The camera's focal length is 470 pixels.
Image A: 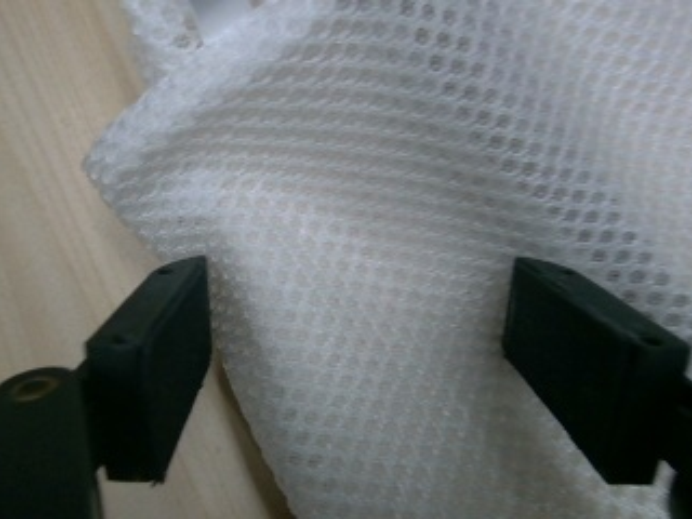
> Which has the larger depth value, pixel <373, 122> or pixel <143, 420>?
pixel <373, 122>
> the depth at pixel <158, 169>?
8.9 cm
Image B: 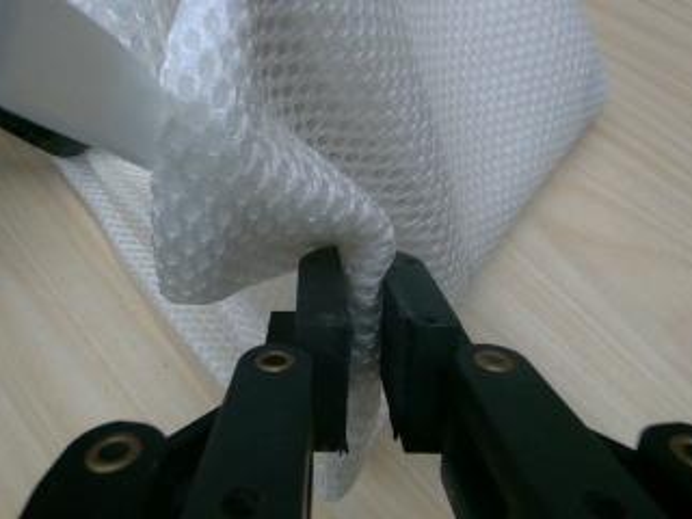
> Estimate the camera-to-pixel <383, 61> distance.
10.6 cm
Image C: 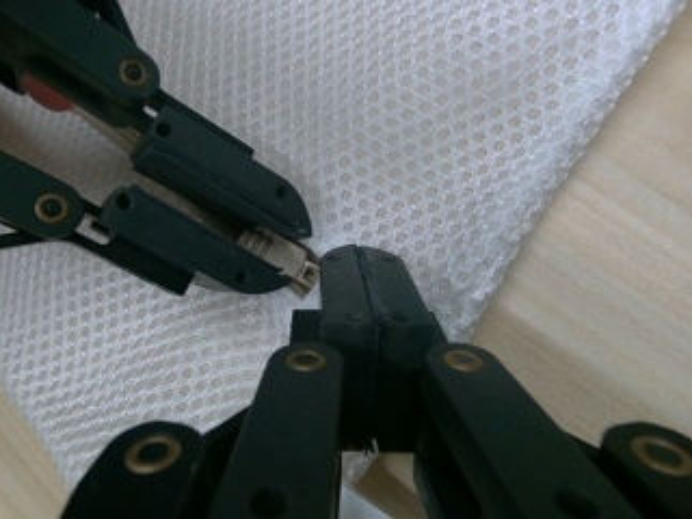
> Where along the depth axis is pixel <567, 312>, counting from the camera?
10.6 cm
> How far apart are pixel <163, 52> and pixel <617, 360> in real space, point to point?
14.9 cm
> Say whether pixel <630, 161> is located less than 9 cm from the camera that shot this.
no
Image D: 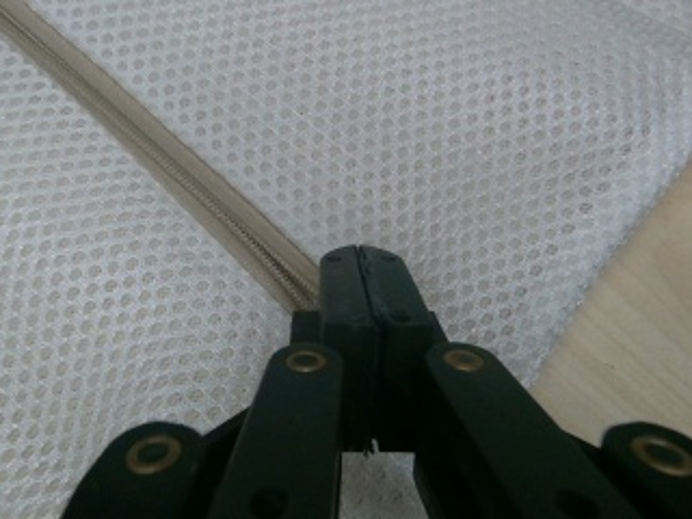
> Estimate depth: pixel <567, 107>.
11.3 cm
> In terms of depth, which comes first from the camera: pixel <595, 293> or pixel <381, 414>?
pixel <381, 414>
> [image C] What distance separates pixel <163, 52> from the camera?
14.3 cm
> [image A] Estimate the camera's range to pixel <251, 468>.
11.0 cm
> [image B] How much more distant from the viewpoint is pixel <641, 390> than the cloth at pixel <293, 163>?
8.4 cm
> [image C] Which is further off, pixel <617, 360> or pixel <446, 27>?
pixel <446, 27>
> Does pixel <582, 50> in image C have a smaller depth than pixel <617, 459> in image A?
no
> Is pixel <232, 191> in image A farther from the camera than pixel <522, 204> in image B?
no
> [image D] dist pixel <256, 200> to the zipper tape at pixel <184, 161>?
3.2 cm
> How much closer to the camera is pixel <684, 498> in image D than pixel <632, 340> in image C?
5.1 cm
